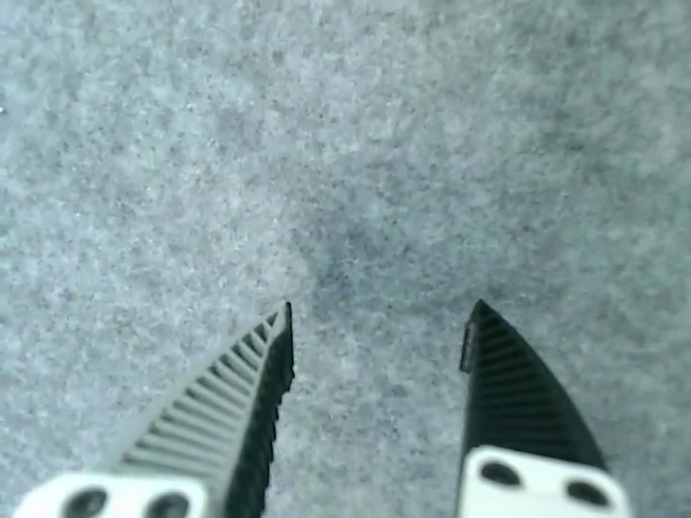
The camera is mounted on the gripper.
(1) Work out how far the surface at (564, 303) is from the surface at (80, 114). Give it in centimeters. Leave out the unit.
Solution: 13
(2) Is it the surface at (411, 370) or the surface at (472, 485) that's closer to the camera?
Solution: surface at (472, 485)
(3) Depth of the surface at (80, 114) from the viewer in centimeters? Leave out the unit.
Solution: 12
